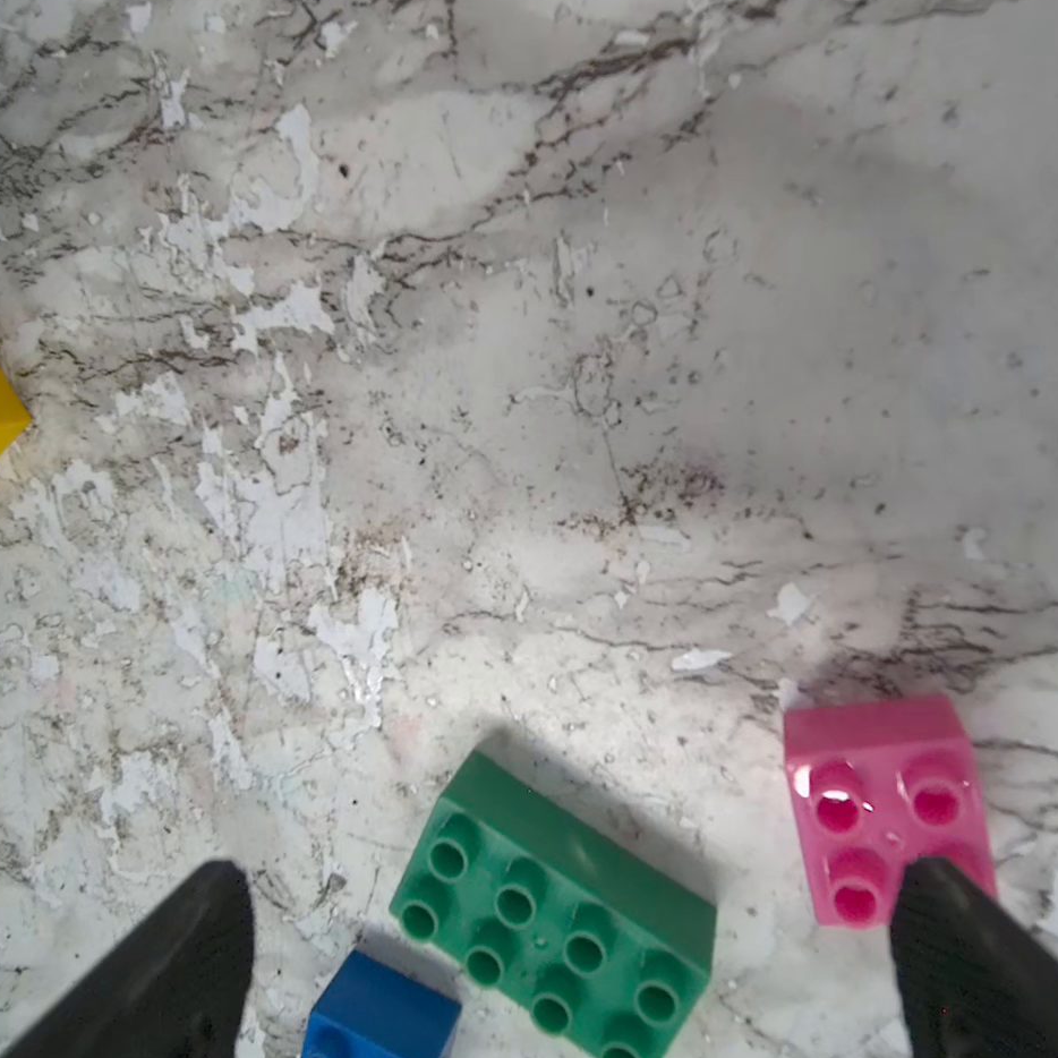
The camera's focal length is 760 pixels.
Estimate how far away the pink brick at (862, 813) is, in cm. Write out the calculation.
Physical size ≈ 3.1 cm
Edge pixels: (796, 825), (981, 794)
Size in the image = sqrt((981 - 796)^2 + (825 - 794)^2) = 188 px
Depth = focal length * physical size / size in the image = 760 * 3.1 / 188 = 12.5 cm
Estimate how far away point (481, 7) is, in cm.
15.2
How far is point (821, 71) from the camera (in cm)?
13.8
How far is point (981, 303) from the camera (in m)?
0.136
